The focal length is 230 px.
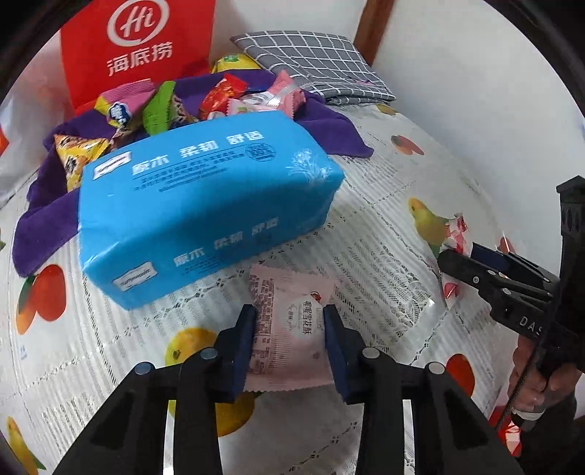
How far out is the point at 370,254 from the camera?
167mm

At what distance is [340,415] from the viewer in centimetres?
10.4

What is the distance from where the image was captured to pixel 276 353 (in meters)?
0.104

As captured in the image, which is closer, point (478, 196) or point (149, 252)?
point (149, 252)

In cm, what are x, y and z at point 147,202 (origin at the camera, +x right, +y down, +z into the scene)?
(-6.4, -2.3, 8.5)

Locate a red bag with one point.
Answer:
(139, 48)

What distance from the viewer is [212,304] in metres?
0.127

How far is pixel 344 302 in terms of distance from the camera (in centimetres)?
14.3

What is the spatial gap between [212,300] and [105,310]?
0.077 meters

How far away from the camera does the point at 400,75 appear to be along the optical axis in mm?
419

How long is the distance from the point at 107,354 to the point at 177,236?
94 mm

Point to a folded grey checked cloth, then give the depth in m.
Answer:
[314, 62], 0.323 m

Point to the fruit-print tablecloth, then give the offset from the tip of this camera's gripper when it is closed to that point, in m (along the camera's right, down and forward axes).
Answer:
(384, 205), offset (0.093, -0.082, 0.071)

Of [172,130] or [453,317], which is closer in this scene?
[172,130]

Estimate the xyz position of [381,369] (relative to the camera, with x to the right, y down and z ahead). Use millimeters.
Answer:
(32, 40, 66)

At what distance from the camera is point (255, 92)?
20.1 centimetres

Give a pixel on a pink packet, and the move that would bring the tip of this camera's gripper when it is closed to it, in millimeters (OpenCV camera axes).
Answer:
[289,329], offset (1, 4, -20)

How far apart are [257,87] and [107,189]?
0.285m

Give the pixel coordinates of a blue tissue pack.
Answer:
[205,208]

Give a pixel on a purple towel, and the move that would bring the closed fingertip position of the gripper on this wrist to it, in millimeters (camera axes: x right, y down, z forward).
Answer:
(329, 128), offset (41, -161, 68)

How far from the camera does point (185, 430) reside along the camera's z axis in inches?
1.60

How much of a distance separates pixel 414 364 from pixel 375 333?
4.0 centimetres

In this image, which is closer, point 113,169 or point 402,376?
point 402,376
